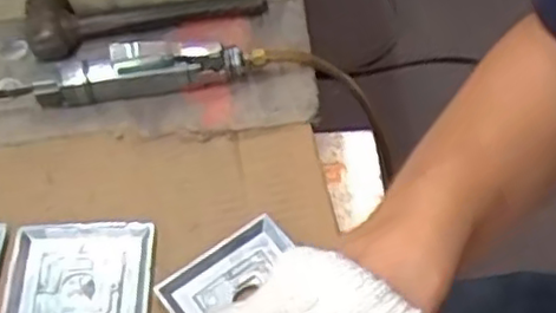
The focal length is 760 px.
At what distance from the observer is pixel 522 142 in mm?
329

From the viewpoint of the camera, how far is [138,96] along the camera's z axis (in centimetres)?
58.7

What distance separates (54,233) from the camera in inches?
20.09

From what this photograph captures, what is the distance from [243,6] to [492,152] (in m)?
0.35

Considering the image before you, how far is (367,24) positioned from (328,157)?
1076 millimetres

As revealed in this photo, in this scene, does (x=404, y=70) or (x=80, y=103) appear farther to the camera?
(x=404, y=70)

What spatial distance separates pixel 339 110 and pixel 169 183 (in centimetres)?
13.9

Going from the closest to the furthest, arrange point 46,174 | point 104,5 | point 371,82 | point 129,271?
point 129,271 → point 46,174 → point 104,5 → point 371,82

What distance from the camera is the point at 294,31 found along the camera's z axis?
616 millimetres

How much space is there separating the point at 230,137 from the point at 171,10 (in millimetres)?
137

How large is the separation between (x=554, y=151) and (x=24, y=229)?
0.34 meters

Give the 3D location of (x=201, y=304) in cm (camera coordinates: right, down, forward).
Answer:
(-4.8, 9.3, 48.3)

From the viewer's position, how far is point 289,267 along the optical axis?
10.68 inches

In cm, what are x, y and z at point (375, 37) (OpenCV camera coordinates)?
(20.9, -25.4, 162.3)

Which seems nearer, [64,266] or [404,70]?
[64,266]

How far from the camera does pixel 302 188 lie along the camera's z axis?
530 millimetres

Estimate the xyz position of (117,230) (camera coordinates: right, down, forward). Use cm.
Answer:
(-10.7, 4.9, 50.7)

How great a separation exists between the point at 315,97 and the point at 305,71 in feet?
0.10

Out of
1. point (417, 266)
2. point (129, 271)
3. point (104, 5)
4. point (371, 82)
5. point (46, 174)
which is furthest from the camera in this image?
point (371, 82)

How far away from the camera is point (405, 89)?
60.33 inches

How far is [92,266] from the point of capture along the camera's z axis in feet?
1.64

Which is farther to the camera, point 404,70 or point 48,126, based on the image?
point 404,70

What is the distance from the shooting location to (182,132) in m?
0.56
